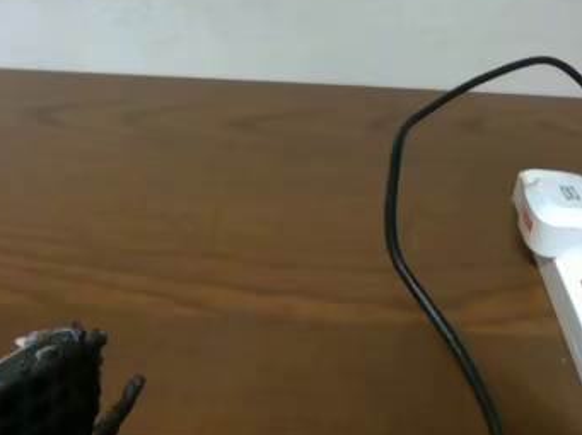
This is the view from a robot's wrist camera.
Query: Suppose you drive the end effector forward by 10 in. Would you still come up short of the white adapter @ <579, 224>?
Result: Nope.
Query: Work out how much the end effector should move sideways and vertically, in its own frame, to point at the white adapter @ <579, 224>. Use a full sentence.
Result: The sideways and vertical offset from the gripper's axis to the white adapter @ <579, 224> is 129 mm to the right and 93 mm down.
